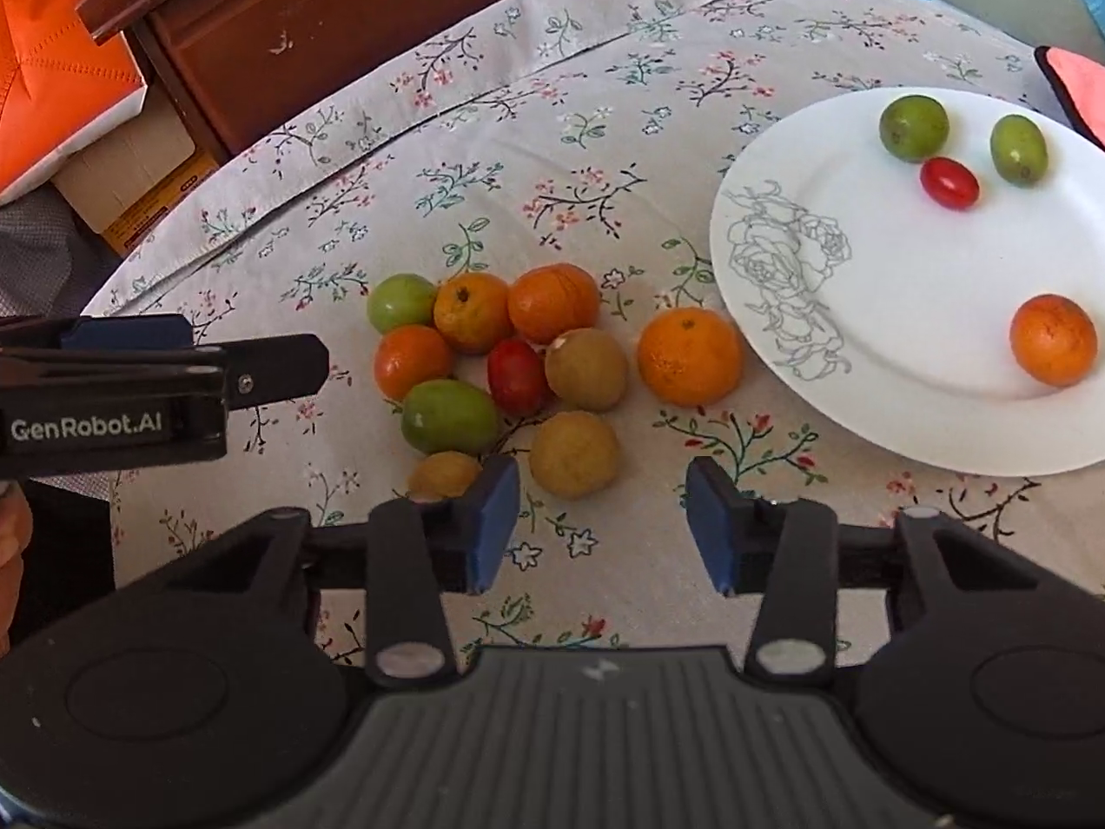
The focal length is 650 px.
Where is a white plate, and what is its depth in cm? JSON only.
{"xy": [880, 300], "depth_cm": 22.3}
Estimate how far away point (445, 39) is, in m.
0.37
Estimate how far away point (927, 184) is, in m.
0.24
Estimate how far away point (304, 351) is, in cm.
17.1
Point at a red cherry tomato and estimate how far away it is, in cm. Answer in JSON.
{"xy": [948, 182], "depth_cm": 23.5}
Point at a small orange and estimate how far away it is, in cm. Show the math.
Location: (552, 300)
Edges: (511, 318), (596, 284)
Span in pixels = sqrt((596 - 511)^2 + (318 - 284)^2) = 92 px
Actual span: about 3.3 cm
Depth = focal length * actual span / span in pixels = 650 * 3.3 / 92 = 23.3 cm
